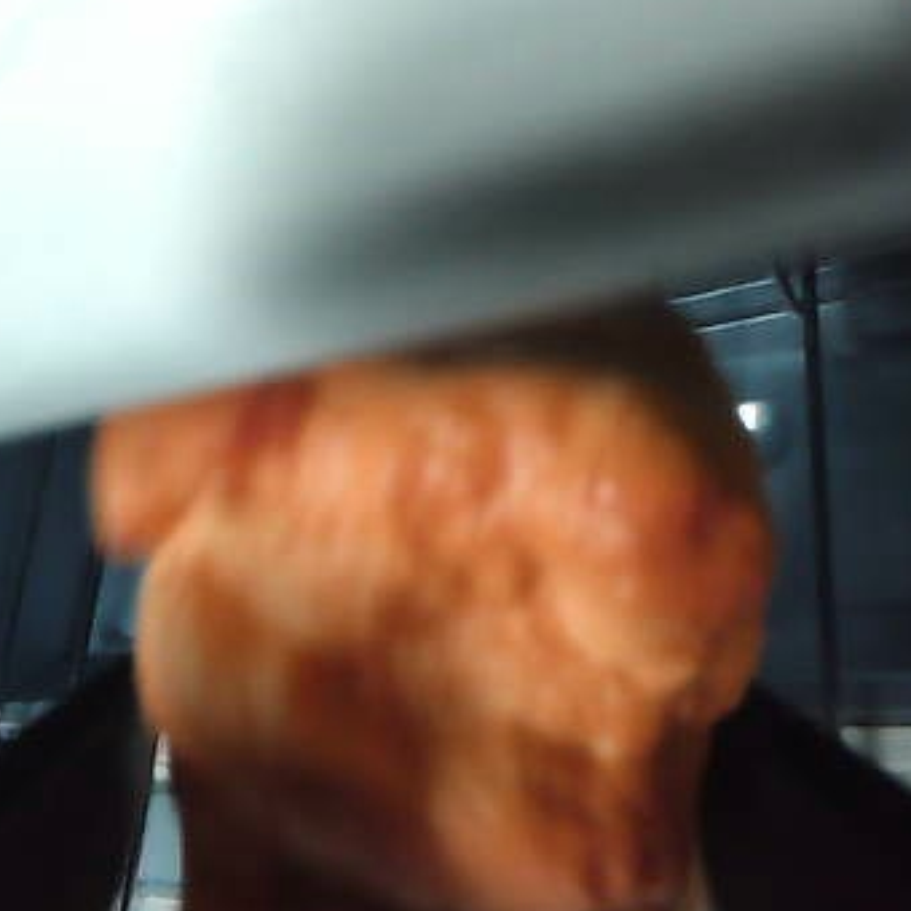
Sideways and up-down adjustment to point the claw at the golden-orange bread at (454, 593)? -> 0.2 centimeters to the right; 2.9 centimeters up
